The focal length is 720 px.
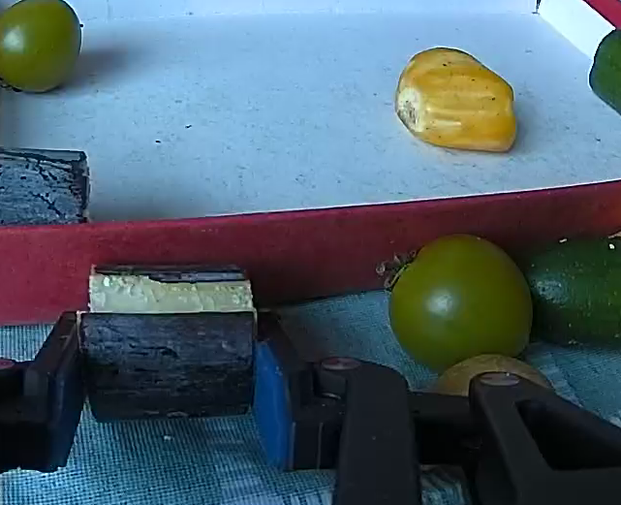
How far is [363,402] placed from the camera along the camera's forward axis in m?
0.10

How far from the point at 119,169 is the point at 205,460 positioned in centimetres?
10.8

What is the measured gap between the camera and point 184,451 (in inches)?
5.99

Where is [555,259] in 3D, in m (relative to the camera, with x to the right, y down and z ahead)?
(0.066, 0.003, 0.187)

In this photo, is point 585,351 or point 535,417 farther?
point 585,351

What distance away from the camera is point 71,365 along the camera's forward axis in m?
0.12

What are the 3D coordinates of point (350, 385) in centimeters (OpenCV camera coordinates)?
(0.6, 1.9, 10.2)

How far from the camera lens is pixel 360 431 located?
89 mm

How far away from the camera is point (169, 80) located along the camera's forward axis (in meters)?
0.27

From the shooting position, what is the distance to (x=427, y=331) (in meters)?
0.17

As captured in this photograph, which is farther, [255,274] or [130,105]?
[130,105]

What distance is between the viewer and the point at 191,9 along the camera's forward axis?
0.31m

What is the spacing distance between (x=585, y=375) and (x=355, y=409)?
11.9 cm

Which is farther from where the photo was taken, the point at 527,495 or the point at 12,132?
the point at 12,132

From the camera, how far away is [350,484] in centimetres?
7.7

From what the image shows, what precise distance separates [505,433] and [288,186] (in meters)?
0.15

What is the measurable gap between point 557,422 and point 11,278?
0.12 meters

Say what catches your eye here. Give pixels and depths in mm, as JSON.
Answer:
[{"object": "dark block", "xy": [168, 356], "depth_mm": 133}, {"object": "red tray", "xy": [311, 264], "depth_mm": 180}]
